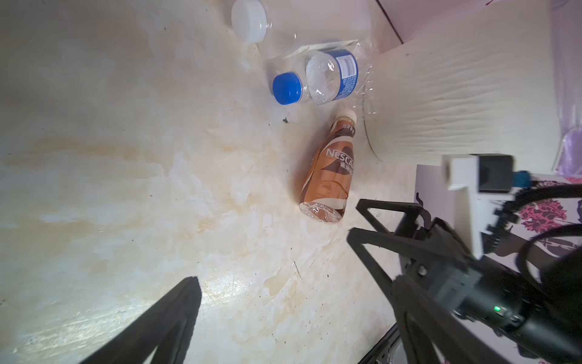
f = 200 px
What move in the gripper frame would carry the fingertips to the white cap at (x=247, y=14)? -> left: 0.037 m / up: 0.123 m / forward: 0.148 m
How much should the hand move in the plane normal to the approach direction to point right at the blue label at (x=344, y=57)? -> right: 0.065 m / up: 0.095 m
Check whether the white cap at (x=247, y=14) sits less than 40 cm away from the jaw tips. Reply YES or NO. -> YES
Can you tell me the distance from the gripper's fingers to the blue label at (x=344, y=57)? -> approx. 0.247 m
